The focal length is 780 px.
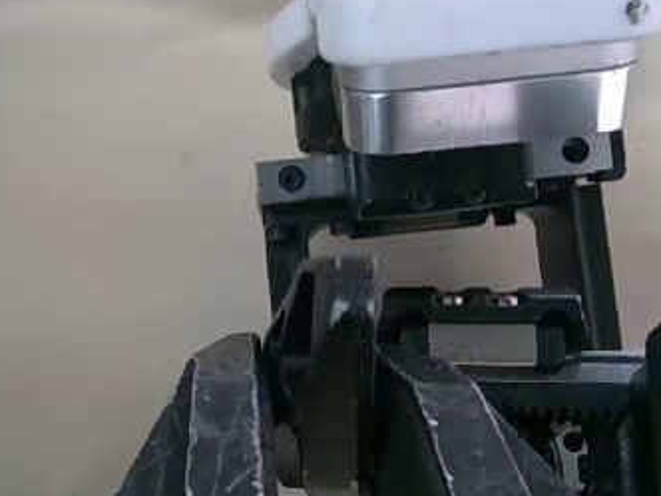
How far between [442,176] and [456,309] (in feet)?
0.084

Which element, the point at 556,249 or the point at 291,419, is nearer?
the point at 291,419

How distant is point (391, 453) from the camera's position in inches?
3.33

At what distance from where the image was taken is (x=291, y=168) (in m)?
0.153

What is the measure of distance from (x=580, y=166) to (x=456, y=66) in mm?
50

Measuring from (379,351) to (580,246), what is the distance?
7.1cm

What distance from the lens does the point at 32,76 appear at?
0.762 ft

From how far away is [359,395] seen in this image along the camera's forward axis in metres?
0.086

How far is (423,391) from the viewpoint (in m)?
0.083

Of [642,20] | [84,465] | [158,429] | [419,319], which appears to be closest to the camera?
[158,429]

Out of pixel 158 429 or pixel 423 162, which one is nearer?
pixel 158 429

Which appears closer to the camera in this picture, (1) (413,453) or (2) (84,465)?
(1) (413,453)

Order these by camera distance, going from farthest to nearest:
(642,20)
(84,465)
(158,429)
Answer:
(84,465)
(642,20)
(158,429)

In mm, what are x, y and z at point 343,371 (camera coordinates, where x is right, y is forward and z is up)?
(1, 85, -13)

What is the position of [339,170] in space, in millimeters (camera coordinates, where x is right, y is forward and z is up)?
(1, 151, 15)

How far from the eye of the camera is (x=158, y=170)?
0.723ft

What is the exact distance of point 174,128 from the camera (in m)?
0.225

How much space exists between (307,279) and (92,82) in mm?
166

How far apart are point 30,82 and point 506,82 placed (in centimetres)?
16.8

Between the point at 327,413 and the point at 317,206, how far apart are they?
0.070 metres

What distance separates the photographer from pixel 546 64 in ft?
0.360

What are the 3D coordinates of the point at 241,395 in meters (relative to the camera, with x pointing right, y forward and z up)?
(-0.009, 0.080, -0.015)

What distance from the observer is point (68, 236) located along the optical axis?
21.4 cm
